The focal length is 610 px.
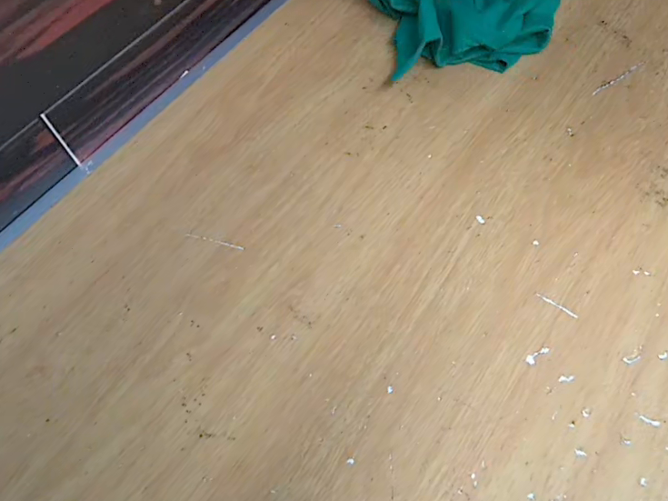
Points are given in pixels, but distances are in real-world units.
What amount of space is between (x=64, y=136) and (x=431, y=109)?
0.309 meters

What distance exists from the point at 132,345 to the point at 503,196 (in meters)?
0.282

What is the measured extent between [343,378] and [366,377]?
0.051 ft

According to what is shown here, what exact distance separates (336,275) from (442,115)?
0.167 meters

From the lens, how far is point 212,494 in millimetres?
379

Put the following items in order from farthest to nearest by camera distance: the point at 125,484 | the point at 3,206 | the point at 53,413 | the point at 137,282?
the point at 3,206 > the point at 137,282 > the point at 53,413 > the point at 125,484

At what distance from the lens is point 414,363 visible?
15.54 inches

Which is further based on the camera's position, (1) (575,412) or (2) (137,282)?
(2) (137,282)

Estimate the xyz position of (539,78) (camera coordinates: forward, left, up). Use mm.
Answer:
(515, -184, 142)

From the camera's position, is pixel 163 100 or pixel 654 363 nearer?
pixel 654 363

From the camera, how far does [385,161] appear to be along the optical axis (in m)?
0.496

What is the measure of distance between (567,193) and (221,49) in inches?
14.40

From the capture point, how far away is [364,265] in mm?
443

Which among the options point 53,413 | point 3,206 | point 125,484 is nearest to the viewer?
point 125,484

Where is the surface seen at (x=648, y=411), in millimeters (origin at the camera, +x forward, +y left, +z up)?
(343, -191, -91)

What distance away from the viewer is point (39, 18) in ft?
1.668

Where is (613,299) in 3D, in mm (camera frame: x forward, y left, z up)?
(386, -189, -31)

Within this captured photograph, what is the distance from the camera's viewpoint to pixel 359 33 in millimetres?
597

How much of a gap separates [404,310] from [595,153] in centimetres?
19.7

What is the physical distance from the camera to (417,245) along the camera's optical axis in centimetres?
44.4

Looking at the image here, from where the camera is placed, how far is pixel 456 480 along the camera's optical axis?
349 mm

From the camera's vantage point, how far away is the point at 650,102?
0.473 metres
